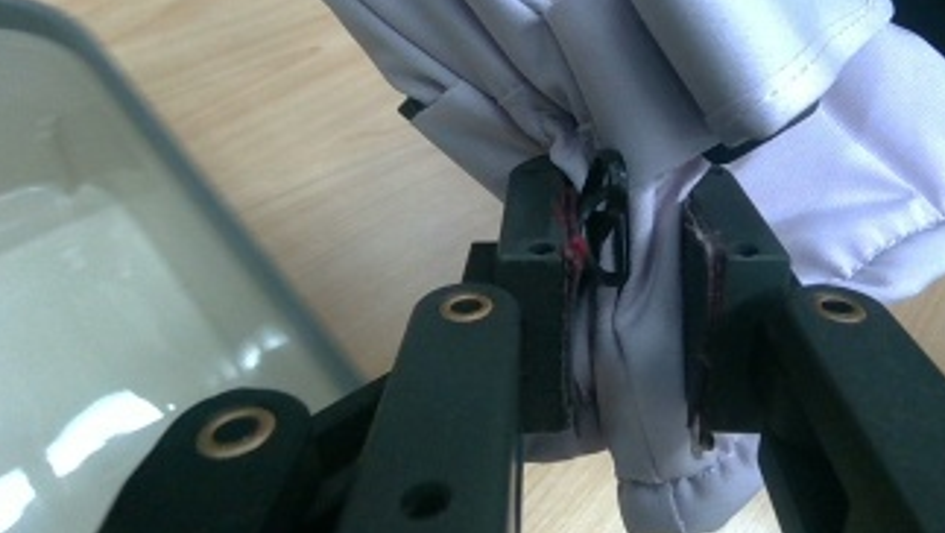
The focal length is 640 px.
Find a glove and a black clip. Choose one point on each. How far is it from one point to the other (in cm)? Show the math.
Glove: pixel (592, 10), depth ≈ 8.8 cm
Black clip: pixel (604, 191), depth ≈ 8.9 cm
Difference in the image plane ≈ 2.5 cm
Depth difference = 8.9 - 8.8 = 0.1 cm
Distance = √(difference in the image plane² + depth difference²) = √(2.5² + 0.1²) = 2.5 cm
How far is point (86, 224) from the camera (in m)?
0.245
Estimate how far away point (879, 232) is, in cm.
13.0
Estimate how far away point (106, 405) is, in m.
0.214
